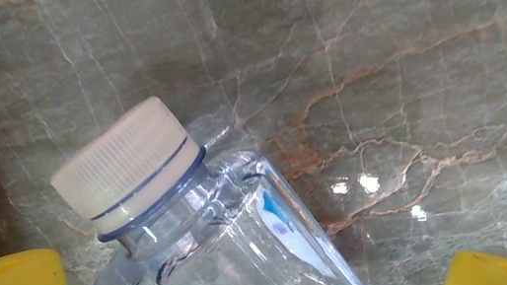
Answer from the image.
<question>From the camera's perspective on the wrist, up or down to point at the white cap located at [126, 166]?</question>
<answer>Shift up.</answer>
<question>How far must the end effector move forward until its tips are level with the white cap located at [126, 166]?</question>
<answer>Around 1.0 centimeters to go.</answer>
<question>how far left-right is the white cap located at [126, 166] relative to the hand</question>
<answer>It comes to 3.1 centimeters to the left.</answer>
